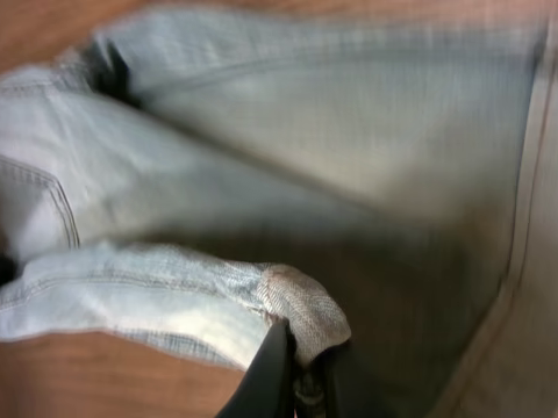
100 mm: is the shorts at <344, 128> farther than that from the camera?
yes
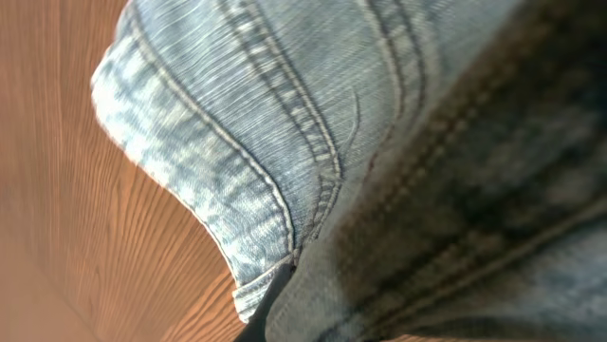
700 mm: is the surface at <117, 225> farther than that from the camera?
no
